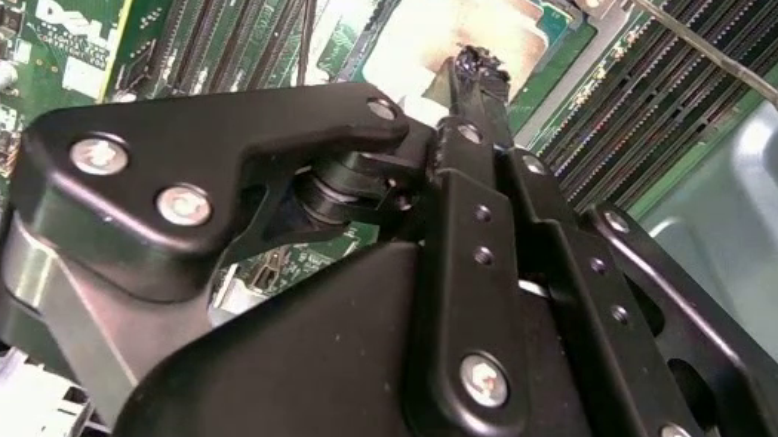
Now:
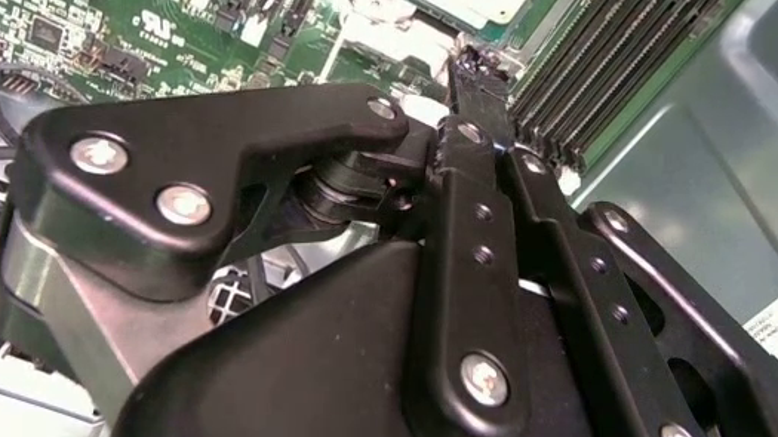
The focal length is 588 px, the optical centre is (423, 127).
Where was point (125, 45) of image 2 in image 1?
hidden
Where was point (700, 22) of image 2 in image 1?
[709, 129]
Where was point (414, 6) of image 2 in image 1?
hidden
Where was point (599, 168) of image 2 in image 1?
hidden
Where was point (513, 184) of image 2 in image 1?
on the gripper
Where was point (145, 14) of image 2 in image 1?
hidden
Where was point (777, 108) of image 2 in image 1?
out of view
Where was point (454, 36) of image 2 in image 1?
hidden
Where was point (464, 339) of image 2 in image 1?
on the gripper
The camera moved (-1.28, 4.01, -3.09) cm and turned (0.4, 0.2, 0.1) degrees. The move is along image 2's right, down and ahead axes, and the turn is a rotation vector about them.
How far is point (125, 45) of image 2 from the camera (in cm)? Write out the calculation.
Match in image 1: hidden, so can't triangulate
Depth by eye ~ 23.0 cm
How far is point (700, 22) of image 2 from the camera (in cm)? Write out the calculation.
Match in image 1: (709, 129)
Lens distortion: small
Without the rotation = (709, 129) rotated by (-0.4, -0.2, -0.1) degrees = (706, 133)
Parallax in y = 133 - 22 = 111 px
Pixels from centre = 133 - 127 = 6 px
Depth = (focal length * move down - pixels from centre * move ahead) / parallax = (588 * 4.01 - 6 * (-3.09)) / 111 = (2357.88 - (-18.54)) / 111 = 2376.42 / 111 = 21.4 cm
